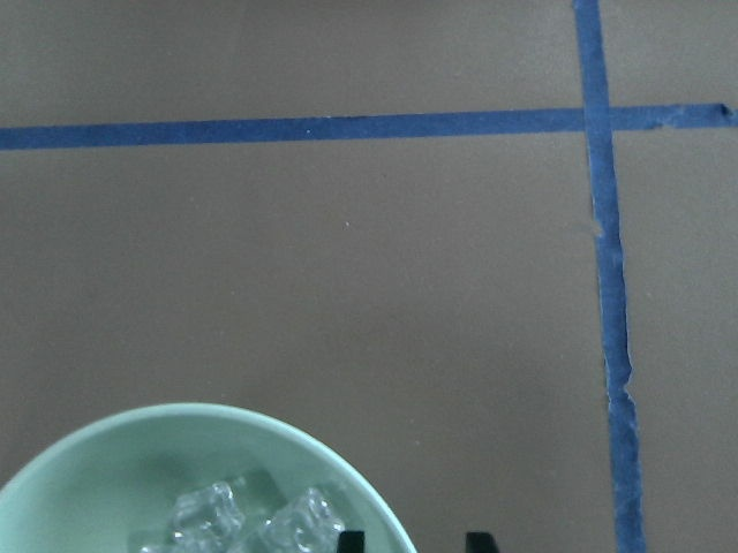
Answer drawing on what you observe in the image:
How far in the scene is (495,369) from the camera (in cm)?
19.3

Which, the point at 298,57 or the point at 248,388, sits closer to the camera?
the point at 248,388

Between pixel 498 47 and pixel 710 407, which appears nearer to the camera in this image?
pixel 710 407

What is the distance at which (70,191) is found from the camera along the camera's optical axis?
21.8 cm

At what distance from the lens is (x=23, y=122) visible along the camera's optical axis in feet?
0.739

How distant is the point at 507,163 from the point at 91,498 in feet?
0.613

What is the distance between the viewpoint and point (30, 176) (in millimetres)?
220

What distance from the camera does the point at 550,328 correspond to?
0.637 feet

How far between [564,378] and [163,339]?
15.0 centimetres

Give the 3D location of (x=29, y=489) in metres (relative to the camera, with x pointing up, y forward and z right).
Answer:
(-0.059, 0.147, -0.094)

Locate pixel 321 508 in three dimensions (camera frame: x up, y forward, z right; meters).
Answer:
(-0.079, 0.179, -0.017)

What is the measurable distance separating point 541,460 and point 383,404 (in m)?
0.058

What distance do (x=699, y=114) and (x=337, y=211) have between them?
0.144m

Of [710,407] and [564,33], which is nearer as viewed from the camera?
[710,407]

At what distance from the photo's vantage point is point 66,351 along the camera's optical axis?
206 mm

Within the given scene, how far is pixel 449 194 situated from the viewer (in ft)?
0.675

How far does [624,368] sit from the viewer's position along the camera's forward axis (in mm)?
190

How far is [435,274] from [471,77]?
8.2 cm

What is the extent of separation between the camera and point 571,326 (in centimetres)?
19.4

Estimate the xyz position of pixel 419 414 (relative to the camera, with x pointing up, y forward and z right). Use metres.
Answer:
(-0.050, 0.192, 0.018)

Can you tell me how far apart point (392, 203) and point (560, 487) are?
119 millimetres
